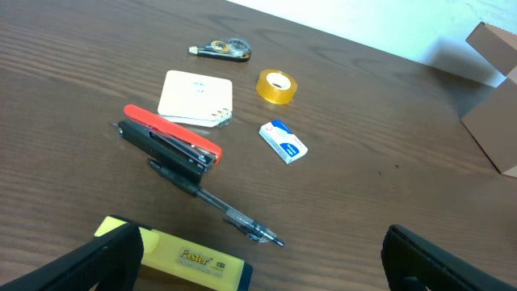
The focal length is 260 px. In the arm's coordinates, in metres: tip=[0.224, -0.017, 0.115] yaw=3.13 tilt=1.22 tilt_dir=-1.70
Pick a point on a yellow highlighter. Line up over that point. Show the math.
Yellow highlighter: pixel (198, 263)
Going straight down, the gripper lands: below the image
Gap right in the image ≈ -0.010 m
Gap up in the image ≈ 0.026 m
Image right, in the arm's axes = (cos(yaw), sin(yaw)) = (cos(3.13), sin(3.13)) = (-1.000, 0.012)
Image up, in the arm's axes = (-sin(yaw), cos(yaw)) = (-0.012, -1.000)
Move = gap right * image right + gap up * image up = -0.010 * (-1.000, 0.012) + 0.026 * (-0.012, -1.000) = (0.010, -0.026) m
Goal = tip + move = (0.224, -0.017) + (0.010, -0.026) = (0.234, -0.043) m
Length of the move = sqrt(0.010^2 + (-0.026)^2) = 0.028 m
Lined up before moving (within 0.02 m)? 0.028 >= 0.02, so no
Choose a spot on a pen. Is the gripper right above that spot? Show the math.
Pen: pixel (252, 229)
Going straight down, the gripper lands: below the image
Gap right in the image ≈ 0.031 m
Gap up in the image ≈ 0.061 m
Image right, in the arm's axes = (cos(yaw), sin(yaw)) = (cos(3.13), sin(3.13)) = (-1.000, 0.012)
Image up, in the arm's axes = (-sin(yaw), cos(yaw)) = (-0.012, -1.000)
Move = gap right * image right + gap up * image up = 0.031 * (-1.000, 0.012) + 0.061 * (-0.012, -1.000) = (-0.032, -0.061) m
Goal = tip + move = (0.224, -0.017) + (-0.032, -0.061) = (0.192, -0.078) m
Length of the move = sqrt((-0.032)^2 + (-0.061)^2) = 0.069 m
Lined up (within 0.02 m)? 0.069 >= 0.02, so no
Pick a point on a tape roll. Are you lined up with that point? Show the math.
Tape roll: pixel (277, 86)
Going straight down, the gripper lands: below the image
Gap right in the image ≈ 0.058 m
Gap up in the image ≈ 0.267 m
Image right, in the arm's axes = (cos(yaw), sin(yaw)) = (cos(3.13), sin(3.13)) = (-1.000, 0.012)
Image up, in the arm's axes = (-sin(yaw), cos(yaw)) = (-0.012, -1.000)
Move = gap right * image right + gap up * image up = 0.058 * (-1.000, 0.012) + 0.267 * (-0.012, -1.000) = (-0.061, -0.266) m
Goal = tip + move = (0.224, -0.017) + (-0.061, -0.266) = (0.163, -0.283) m
Length of the move = sqrt((-0.061)^2 + (-0.266)^2) = 0.273 m
Lined up (within 0.02 m)? 0.273 >= 0.02, so no
